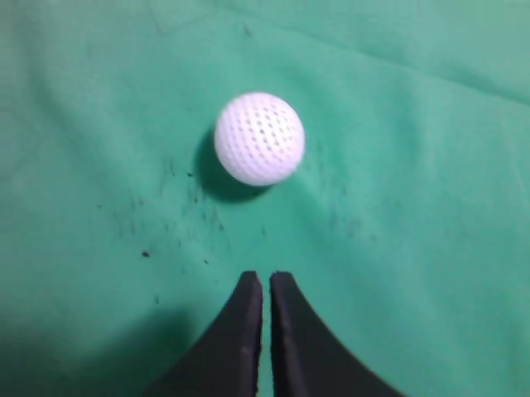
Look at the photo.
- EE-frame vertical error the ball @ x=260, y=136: up: 1.9 cm
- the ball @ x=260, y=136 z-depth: 17.6 cm
